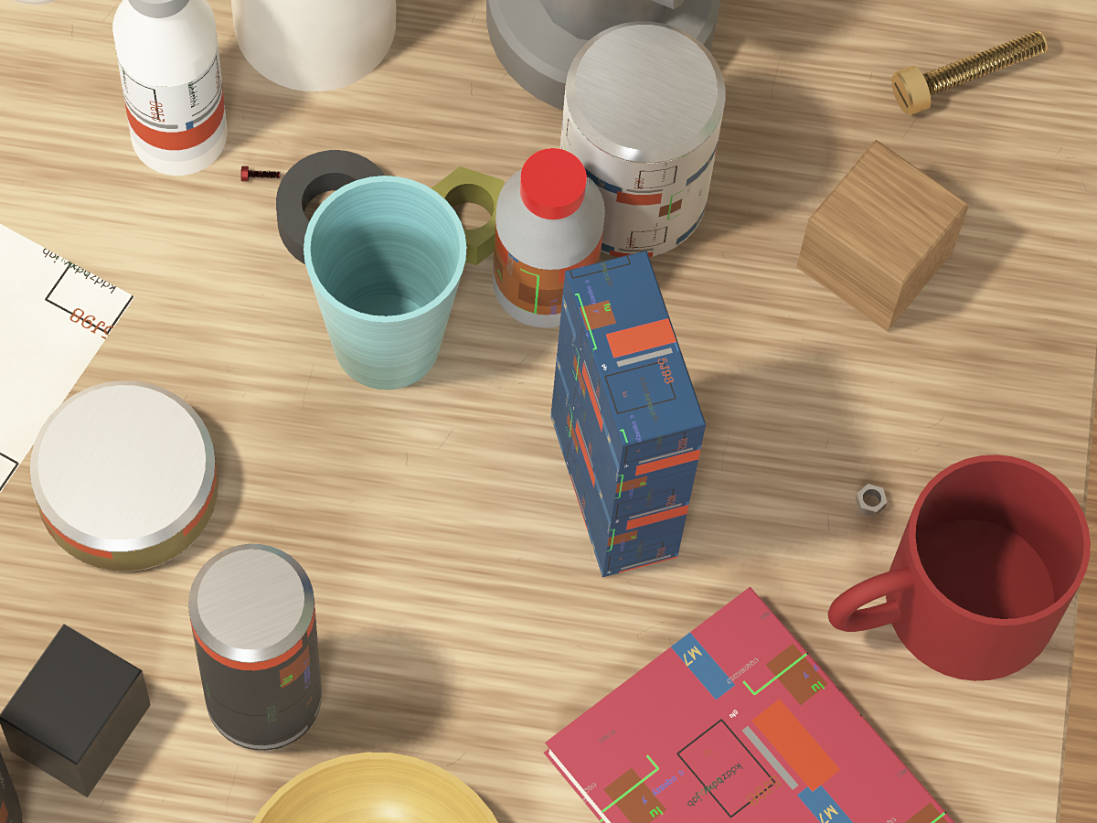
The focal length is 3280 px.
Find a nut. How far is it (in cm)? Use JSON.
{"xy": [871, 491], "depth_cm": 155.2}
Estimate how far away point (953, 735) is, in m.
1.511
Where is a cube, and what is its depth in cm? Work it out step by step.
Location: (881, 235)
Edge pixels: (838, 295), (924, 173)
Span in pixels = √((924 - 838)² + (295 - 173)²) = 149 px
Real span ≈ 7.4 cm
Distance from the camera = focal length · real span / span in pixels = 3280 · 7.4 / 149 = 162.9 cm
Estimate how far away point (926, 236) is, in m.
1.549
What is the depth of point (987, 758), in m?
1.507
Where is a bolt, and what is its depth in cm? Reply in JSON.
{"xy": [257, 174], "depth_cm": 160.4}
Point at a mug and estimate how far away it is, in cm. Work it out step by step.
Location: (982, 563)
Edge pixels: (914, 655), (1056, 478)
Span in pixels = √((1056 - 914)² + (655 - 478)²) = 227 px
Real span ≈ 10.8 cm
Distance from the camera = focal length · real span / span in pixels = 3280 · 10.8 / 227 = 156.1 cm
